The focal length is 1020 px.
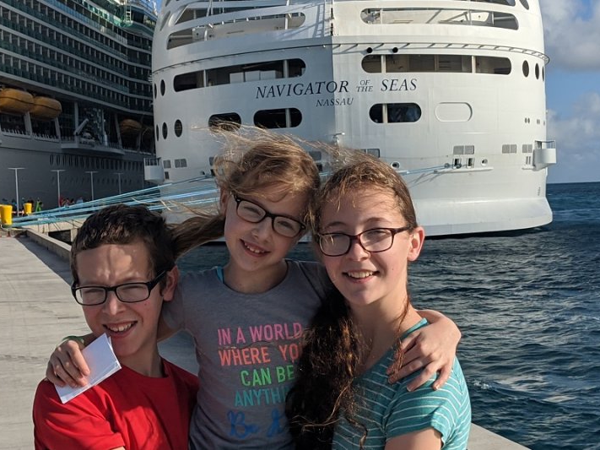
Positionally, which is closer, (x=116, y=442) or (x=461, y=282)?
(x=116, y=442)

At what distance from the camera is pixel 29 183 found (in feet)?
168

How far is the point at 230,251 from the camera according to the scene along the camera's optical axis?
8.78 ft

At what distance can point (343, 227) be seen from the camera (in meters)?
2.47

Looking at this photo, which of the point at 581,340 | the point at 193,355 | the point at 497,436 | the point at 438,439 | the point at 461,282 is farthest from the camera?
the point at 461,282

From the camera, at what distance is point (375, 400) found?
2.46 m

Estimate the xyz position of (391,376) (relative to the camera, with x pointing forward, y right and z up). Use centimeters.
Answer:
(239, 22, -36)

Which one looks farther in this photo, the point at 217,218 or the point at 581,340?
the point at 581,340

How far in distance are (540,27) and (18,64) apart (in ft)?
94.5

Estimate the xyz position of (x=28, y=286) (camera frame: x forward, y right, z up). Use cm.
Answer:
(1273, -340, -77)

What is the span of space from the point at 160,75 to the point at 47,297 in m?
19.9

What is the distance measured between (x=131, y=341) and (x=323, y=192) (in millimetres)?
669

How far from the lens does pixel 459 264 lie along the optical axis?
77.1ft

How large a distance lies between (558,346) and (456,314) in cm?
306

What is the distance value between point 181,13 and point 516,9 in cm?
982

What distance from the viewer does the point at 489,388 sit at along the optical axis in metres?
10.4

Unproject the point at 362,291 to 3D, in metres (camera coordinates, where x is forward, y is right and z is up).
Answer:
(2.49, 0.15, -0.16)

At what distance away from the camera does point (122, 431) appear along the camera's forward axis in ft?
8.69

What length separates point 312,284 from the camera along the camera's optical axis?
2811mm

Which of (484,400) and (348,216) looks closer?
(348,216)

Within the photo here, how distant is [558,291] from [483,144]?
337 inches

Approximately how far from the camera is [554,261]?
25.5 meters

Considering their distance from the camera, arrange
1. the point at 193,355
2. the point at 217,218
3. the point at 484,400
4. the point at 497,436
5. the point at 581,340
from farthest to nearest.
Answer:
the point at 581,340 > the point at 484,400 > the point at 193,355 > the point at 497,436 > the point at 217,218
